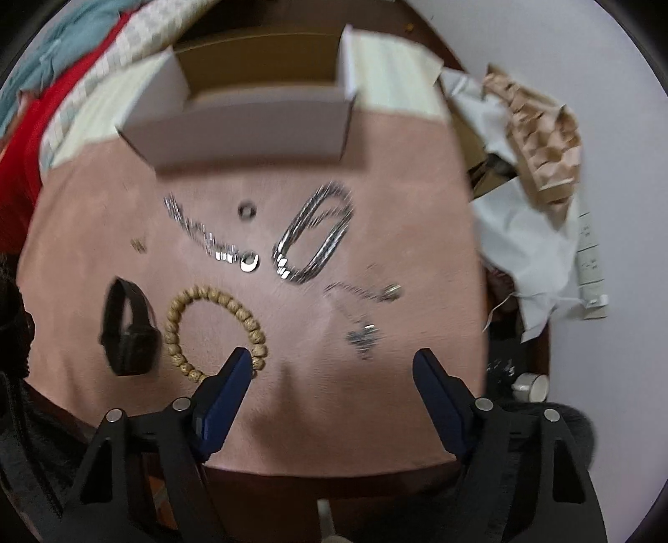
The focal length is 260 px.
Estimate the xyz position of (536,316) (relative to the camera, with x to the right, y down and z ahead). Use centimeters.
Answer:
(48.1, 7.7, 46.0)

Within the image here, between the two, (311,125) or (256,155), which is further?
(256,155)

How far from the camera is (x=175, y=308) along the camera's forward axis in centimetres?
16.2

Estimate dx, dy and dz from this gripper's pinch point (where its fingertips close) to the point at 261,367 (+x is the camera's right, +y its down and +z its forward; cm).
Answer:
(-4.8, 1.9, 3.1)

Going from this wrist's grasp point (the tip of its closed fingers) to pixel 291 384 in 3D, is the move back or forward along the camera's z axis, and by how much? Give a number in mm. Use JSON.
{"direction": "forward", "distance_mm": 32}

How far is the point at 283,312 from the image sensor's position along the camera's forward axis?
169 millimetres

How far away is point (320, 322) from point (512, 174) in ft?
2.114

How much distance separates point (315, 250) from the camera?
0.177 meters

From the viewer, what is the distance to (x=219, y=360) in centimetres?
16.0

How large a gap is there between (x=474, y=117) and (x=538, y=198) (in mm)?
264

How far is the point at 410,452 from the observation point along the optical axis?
0.514 ft

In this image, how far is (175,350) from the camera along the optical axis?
0.516 ft

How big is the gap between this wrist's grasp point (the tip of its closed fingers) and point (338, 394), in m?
0.050

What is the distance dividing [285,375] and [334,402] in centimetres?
3.7

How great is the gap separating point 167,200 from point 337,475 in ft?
0.838

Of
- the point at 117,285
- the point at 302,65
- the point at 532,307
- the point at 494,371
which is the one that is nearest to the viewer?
the point at 117,285

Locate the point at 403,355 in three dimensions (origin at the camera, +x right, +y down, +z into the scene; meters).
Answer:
(0.050, 0.050, 0.170)

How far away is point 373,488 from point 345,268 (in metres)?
0.174

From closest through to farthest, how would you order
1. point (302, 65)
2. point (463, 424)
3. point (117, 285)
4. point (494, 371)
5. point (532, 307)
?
1. point (463, 424)
2. point (117, 285)
3. point (302, 65)
4. point (532, 307)
5. point (494, 371)

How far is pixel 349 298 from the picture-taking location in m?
0.174

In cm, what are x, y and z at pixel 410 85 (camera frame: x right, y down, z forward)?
(8.9, -22.5, 21.8)

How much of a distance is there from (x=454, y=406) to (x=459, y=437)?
0.036 feet

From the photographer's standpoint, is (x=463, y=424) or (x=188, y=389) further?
(x=188, y=389)

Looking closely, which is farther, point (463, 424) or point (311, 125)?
point (311, 125)

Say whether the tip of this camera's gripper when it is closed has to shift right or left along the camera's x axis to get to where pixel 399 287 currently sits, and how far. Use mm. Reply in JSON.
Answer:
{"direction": "right", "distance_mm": 47}

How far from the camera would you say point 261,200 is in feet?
0.594

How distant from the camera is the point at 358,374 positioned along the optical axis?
165 mm
